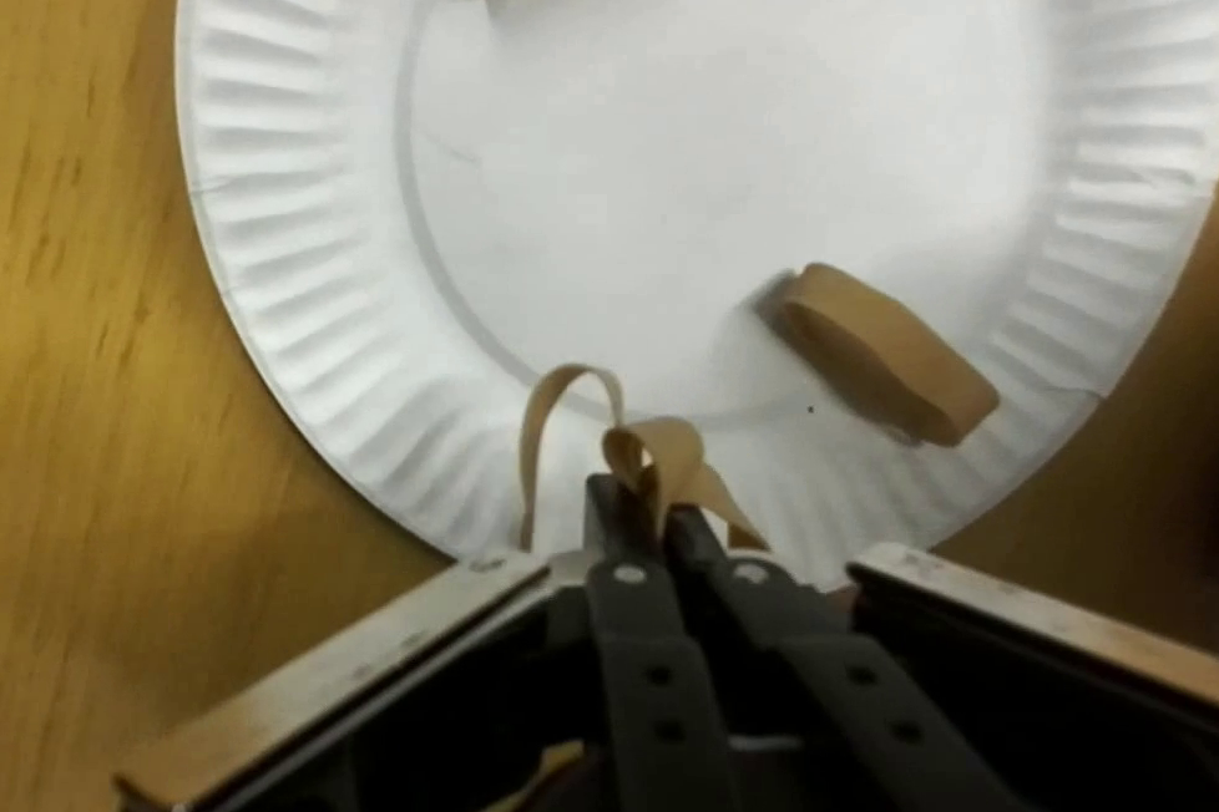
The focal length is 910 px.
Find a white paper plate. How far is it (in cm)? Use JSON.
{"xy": [517, 179], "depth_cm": 20.2}
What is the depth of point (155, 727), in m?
0.234
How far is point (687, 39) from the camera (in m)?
0.196
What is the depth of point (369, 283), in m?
0.203
